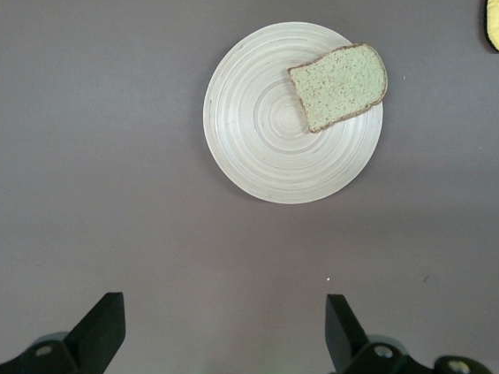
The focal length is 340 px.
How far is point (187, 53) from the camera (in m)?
0.61
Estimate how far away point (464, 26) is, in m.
0.58
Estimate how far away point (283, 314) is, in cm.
68.0
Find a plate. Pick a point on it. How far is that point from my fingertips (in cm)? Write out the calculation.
Where the fingertips would meet: at (225, 314), depth ≈ 16.4 cm
Plate: at (262, 136), depth ≈ 61.6 cm
Ahead = object depth − fingertip depth = 61.6 − 16.4 = 45.2 cm
Right of the fingertips ≈ 3.9 cm
Down from the fingertips ≈ -14.9 cm
Distance = √(ahead² + right² + down²) = √(45.2² + 3.9² + (-14.9)²) = 47.8 cm
